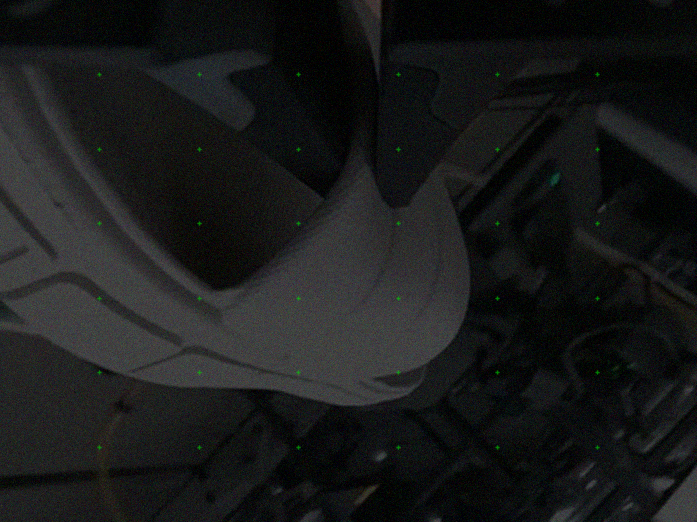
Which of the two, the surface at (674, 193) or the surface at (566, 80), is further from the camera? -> surface at (674, 193)
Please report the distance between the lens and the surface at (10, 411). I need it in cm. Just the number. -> 228.1
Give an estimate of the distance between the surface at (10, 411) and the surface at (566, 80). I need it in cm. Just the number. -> 227.8
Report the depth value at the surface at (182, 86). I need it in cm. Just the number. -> 6.7
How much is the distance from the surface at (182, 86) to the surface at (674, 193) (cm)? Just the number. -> 410.6
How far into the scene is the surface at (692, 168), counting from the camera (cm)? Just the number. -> 343.1
